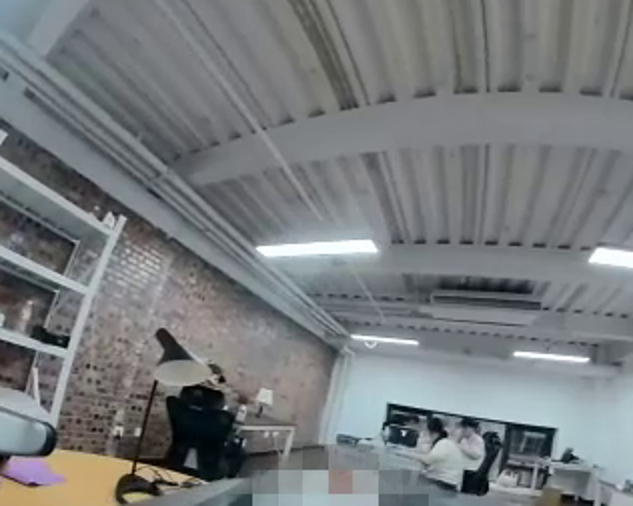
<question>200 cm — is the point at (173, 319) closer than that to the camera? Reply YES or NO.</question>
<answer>NO</answer>
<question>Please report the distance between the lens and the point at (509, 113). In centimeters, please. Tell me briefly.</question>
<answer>163 cm, roughly.</answer>
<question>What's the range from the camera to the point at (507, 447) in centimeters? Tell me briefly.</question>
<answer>Somewhere near 417 cm.</answer>
